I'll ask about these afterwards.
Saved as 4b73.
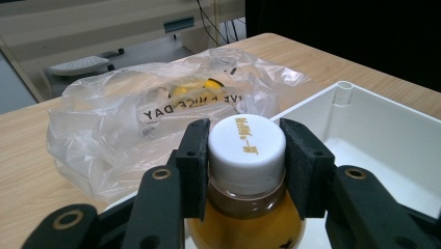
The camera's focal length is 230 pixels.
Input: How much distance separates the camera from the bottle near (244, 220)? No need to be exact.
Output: 79 millimeters
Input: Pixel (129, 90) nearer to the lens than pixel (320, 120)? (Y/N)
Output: N
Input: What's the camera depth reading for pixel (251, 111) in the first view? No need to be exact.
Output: 333 millimeters
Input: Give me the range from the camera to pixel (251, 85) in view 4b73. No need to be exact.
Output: 350 millimeters
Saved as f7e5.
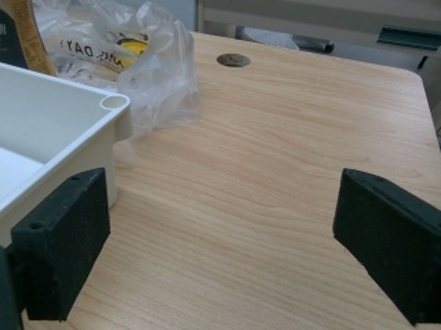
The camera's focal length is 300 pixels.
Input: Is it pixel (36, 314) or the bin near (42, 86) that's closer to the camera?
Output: pixel (36, 314)
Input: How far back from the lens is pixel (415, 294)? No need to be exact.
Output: 72 millimeters
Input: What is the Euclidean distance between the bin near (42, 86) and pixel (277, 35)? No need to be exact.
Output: 1922 millimeters
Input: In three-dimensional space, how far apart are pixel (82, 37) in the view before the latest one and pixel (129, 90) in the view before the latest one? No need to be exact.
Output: 1145 millimeters
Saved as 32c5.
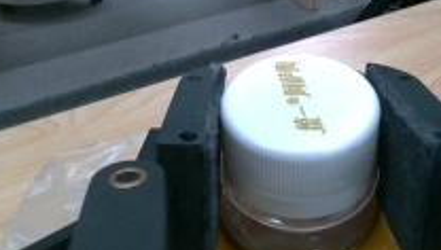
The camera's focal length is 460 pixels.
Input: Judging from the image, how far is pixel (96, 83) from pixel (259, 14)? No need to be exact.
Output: 652 millimeters
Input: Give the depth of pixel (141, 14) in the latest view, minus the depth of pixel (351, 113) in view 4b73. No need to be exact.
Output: 1467 millimeters
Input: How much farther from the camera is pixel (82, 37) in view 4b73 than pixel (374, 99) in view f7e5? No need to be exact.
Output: 835 millimeters
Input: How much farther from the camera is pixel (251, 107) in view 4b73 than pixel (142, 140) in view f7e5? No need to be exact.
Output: 48 millimeters
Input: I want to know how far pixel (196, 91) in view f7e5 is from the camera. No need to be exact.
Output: 319 millimeters
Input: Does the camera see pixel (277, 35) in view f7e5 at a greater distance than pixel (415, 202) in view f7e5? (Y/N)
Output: Y
